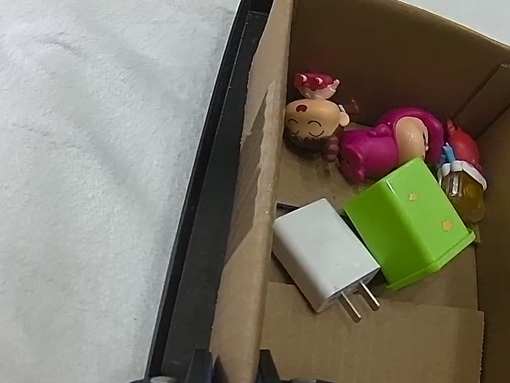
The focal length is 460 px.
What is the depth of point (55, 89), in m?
0.25
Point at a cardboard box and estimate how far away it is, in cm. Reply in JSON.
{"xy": [501, 334], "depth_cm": 19.9}
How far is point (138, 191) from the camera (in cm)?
23.3
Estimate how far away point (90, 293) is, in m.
0.21
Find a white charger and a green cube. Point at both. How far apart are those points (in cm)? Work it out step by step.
White charger: pixel (315, 245), depth ≈ 20.1 cm
Green cube: pixel (406, 221), depth ≈ 18.7 cm
Offset in the image plane ≈ 4.0 cm
Depth offset = 20.1 − 18.7 = 1.4 cm
Total distance = √(offset in the image plane² + depth offset²) = √(4.0² + 1.4²) = 4.2 cm
